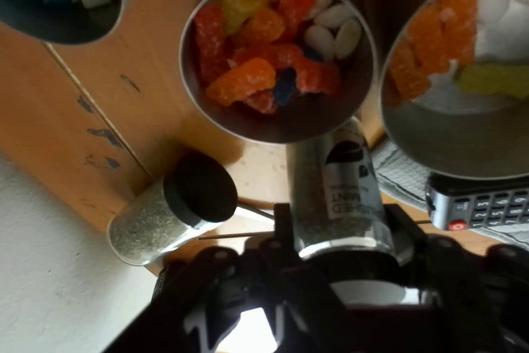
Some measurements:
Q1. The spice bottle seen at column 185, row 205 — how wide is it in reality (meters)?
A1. 0.040 m

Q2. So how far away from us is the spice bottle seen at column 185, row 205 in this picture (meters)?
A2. 0.195 m

